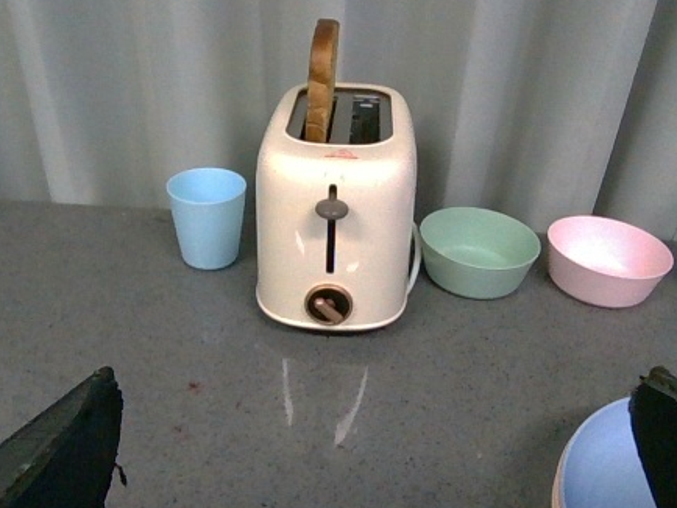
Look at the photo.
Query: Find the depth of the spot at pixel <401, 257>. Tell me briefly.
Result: About 51.8cm.
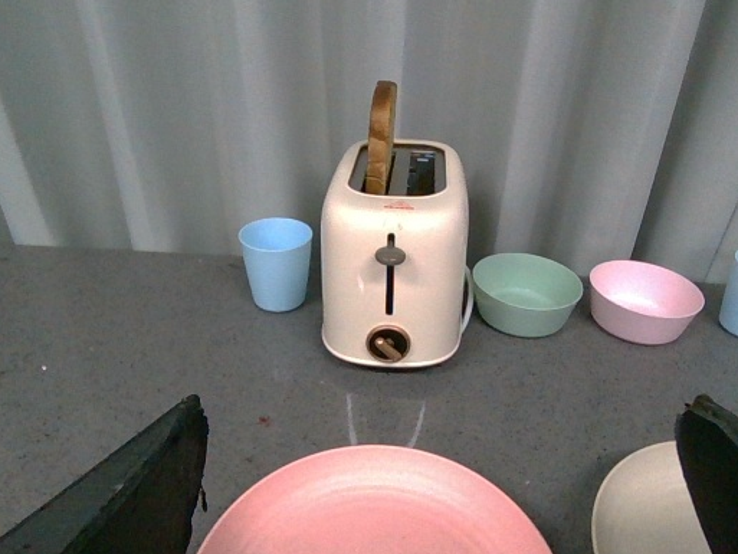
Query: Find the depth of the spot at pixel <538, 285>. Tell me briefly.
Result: About 67.1cm.
